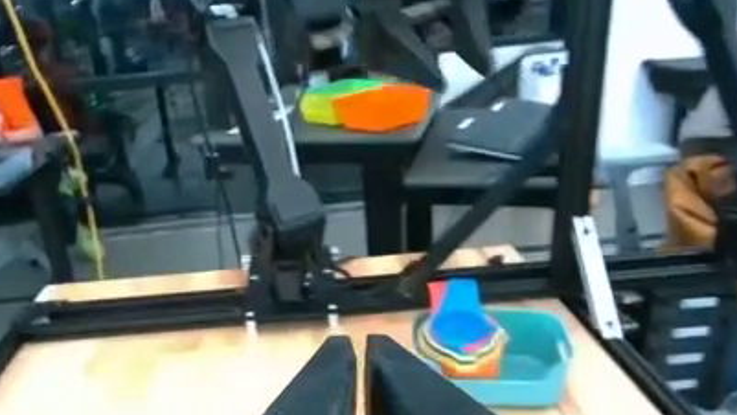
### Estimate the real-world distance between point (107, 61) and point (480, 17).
3.374 meters.

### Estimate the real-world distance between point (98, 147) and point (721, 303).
3.299 meters.

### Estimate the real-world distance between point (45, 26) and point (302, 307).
3.211 meters.

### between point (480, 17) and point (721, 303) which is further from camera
Point (721, 303).

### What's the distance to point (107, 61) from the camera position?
3.349 meters.

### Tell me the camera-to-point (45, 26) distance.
3.220 meters.

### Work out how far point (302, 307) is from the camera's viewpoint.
0.771 meters.

